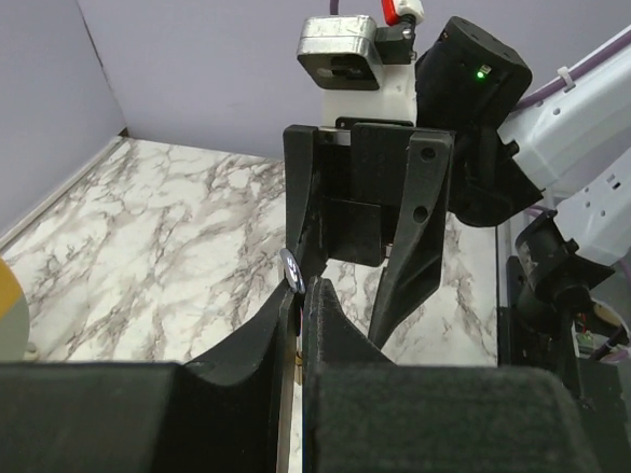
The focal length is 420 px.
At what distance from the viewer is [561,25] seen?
54.9cm

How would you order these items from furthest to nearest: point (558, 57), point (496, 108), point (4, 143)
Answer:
point (4, 143), point (558, 57), point (496, 108)

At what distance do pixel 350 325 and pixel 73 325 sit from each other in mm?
548

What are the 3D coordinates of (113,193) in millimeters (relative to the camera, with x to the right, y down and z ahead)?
(-346, -74, 729)

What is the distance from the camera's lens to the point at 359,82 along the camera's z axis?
0.240 meters

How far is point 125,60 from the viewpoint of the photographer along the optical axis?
78.7 cm

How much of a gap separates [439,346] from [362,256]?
261mm

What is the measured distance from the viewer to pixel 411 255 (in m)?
0.238

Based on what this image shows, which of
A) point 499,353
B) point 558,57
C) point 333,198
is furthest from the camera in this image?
point 558,57

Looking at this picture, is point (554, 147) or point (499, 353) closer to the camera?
point (554, 147)

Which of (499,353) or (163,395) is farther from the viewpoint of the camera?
(499,353)

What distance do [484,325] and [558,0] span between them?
427 millimetres

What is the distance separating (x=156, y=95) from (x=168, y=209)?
0.272 m

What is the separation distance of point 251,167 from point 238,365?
717 mm

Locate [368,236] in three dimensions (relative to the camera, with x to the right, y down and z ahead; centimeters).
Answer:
(3.6, 0.0, 28.5)

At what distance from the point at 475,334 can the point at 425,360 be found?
74 mm

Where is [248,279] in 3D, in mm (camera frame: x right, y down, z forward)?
(-91, 59, 582)

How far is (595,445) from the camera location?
0.408 metres

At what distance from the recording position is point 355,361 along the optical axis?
7.6 centimetres

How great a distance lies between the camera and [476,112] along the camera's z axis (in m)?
0.299

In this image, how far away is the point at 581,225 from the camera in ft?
1.300

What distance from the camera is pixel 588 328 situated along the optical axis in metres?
0.509

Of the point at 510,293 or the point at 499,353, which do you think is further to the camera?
the point at 510,293
